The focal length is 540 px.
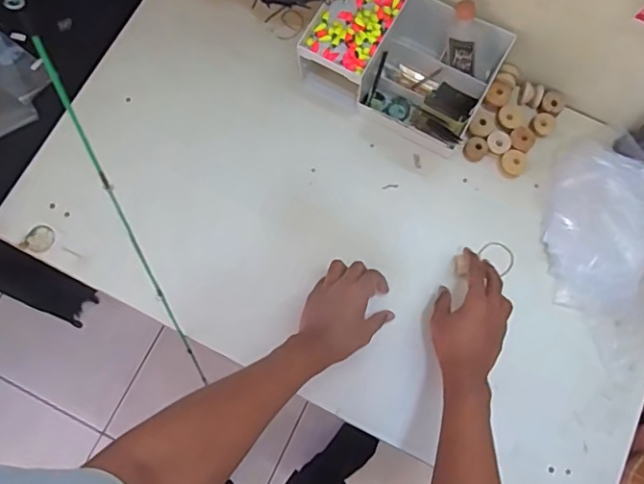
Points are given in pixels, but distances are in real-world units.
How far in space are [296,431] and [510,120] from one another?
89.3cm

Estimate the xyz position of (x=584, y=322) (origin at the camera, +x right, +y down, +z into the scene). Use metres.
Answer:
(0.325, 0.098, 0.661)

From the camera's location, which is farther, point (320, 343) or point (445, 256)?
point (445, 256)

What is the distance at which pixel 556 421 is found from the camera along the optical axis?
2.120 feet

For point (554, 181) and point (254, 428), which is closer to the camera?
point (254, 428)

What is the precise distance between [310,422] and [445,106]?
90.3 centimetres

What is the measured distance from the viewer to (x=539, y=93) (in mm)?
693

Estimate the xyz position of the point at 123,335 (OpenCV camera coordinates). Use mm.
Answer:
(-473, 219, 1327)

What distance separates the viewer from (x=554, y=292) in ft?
2.189

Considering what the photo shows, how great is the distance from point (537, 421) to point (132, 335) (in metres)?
0.979

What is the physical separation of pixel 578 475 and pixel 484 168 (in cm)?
37.6

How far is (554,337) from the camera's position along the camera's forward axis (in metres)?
0.663

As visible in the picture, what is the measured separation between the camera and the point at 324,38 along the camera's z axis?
0.647 m

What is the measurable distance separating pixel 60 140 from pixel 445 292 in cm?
53.0

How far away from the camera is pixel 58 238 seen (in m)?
0.691

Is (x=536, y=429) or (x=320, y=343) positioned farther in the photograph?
(x=536, y=429)

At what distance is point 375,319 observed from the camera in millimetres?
638

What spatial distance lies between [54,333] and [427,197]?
3.464 ft

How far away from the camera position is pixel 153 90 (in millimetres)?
733

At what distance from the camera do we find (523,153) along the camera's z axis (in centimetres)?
68.7

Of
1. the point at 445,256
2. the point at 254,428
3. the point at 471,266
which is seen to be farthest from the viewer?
the point at 445,256

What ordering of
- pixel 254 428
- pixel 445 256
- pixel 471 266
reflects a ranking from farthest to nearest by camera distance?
pixel 445 256 > pixel 471 266 > pixel 254 428

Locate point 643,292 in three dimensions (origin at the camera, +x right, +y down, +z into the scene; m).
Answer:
(0.398, 0.061, 0.659)
